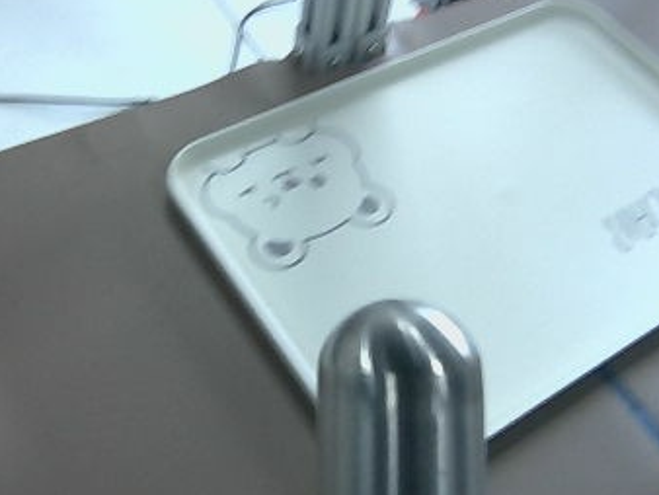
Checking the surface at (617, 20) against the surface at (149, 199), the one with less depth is the surface at (149, 199).
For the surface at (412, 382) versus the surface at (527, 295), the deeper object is the surface at (527, 295).
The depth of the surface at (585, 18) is 800 mm.
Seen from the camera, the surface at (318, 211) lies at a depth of 644 mm.
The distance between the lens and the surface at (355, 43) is 700 mm.
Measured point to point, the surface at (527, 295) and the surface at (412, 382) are 511 mm apart.
